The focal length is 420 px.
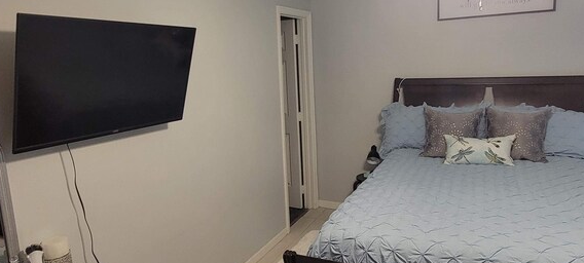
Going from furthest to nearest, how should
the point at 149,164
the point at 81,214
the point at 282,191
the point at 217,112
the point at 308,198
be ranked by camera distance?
the point at 308,198, the point at 282,191, the point at 217,112, the point at 149,164, the point at 81,214

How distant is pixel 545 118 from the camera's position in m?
3.03

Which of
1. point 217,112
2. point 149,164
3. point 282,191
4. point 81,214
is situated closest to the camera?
point 81,214

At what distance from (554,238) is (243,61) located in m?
2.14

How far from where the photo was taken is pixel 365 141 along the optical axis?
13.3 ft

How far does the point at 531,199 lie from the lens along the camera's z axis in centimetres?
223

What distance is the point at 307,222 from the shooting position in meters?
4.01

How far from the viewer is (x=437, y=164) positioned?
2.99 metres

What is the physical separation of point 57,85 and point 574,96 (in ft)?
11.3

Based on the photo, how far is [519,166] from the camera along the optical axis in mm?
2818

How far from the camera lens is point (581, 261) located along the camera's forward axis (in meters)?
1.61

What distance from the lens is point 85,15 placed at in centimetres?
189

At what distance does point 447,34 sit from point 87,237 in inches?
121

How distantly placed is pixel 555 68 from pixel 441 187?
1617 mm

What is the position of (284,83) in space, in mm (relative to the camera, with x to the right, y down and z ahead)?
(-73, -458, 4036)

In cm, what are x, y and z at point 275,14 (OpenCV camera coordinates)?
(-14, -94, 338)

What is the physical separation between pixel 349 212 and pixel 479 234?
0.63 m

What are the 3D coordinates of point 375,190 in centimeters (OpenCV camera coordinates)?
(50, 35, 249)

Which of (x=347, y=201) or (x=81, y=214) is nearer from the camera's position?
(x=81, y=214)

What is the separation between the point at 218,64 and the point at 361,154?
1901 mm

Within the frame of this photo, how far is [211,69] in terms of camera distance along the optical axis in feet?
8.79

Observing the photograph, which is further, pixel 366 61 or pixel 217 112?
pixel 366 61
